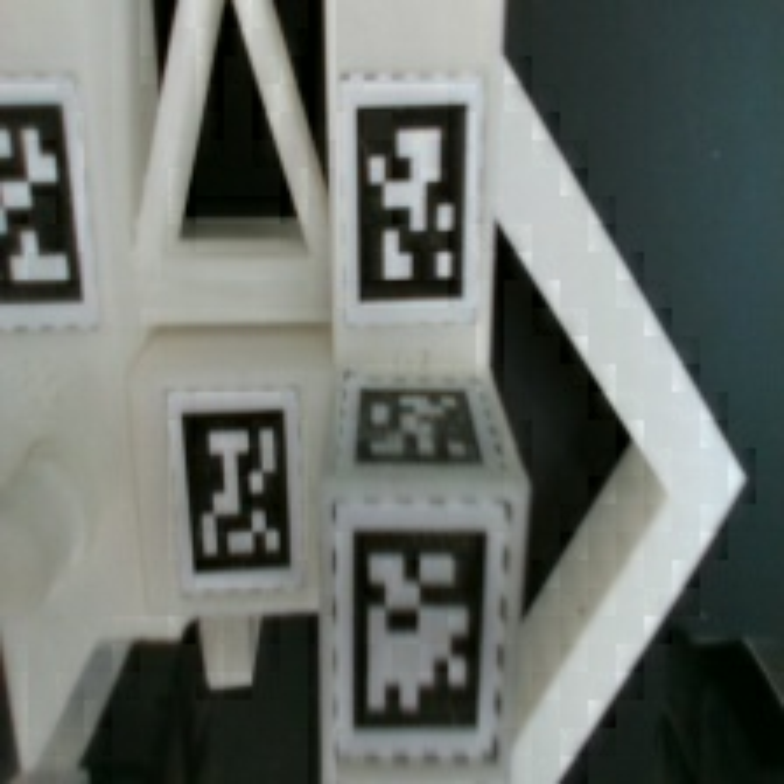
| larger camera distance the square tag near (236, 456) or the block near (425, 505) | The square tag |
| the square tag near (236, 456) grasp width | 2.4cm |
